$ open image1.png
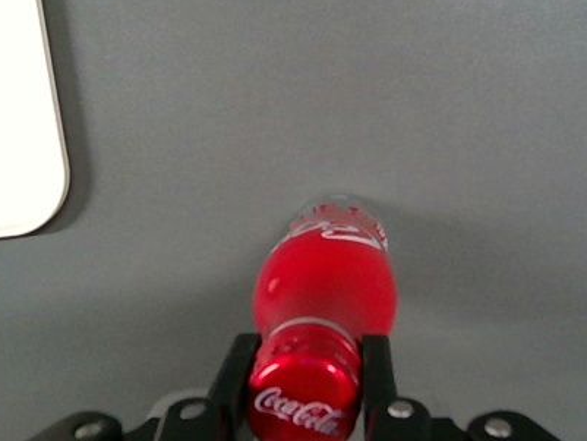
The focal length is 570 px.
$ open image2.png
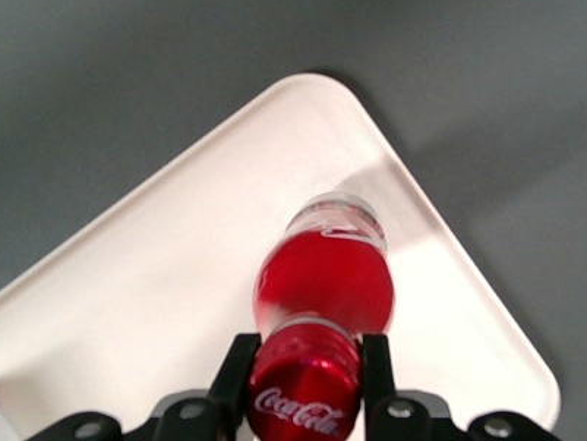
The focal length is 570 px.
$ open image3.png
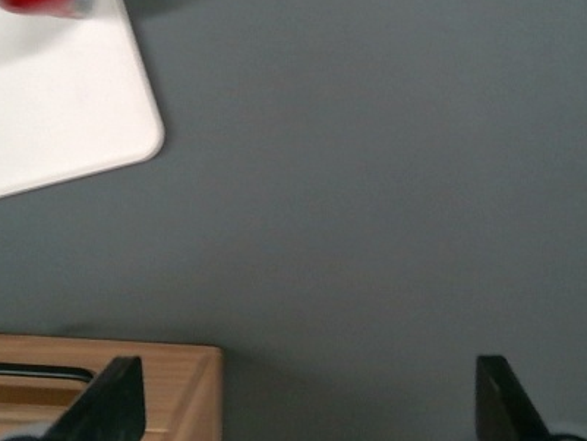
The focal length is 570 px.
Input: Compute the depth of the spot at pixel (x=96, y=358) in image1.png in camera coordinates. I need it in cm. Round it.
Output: 33
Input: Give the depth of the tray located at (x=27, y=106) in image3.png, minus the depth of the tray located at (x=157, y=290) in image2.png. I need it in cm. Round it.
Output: 27
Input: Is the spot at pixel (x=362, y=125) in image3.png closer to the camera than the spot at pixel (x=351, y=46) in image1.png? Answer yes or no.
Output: no
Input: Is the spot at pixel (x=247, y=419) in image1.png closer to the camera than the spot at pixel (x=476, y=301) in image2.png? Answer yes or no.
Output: yes
